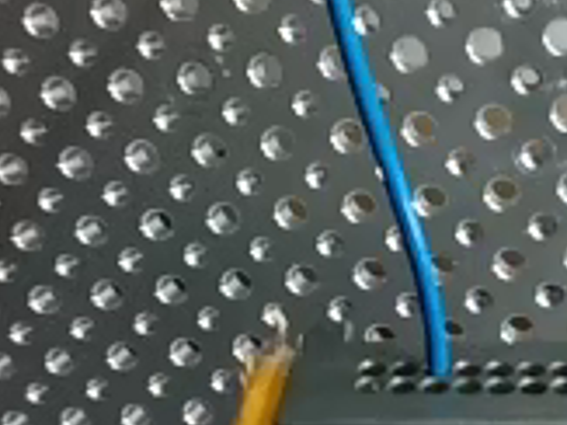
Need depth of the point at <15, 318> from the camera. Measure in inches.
13.1in
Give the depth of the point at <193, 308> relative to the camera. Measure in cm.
31.5cm
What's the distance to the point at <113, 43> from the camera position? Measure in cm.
29.9cm
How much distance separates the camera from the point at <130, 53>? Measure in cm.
29.8cm
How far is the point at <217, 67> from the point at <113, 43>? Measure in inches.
1.2in
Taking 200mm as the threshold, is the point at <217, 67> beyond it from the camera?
yep
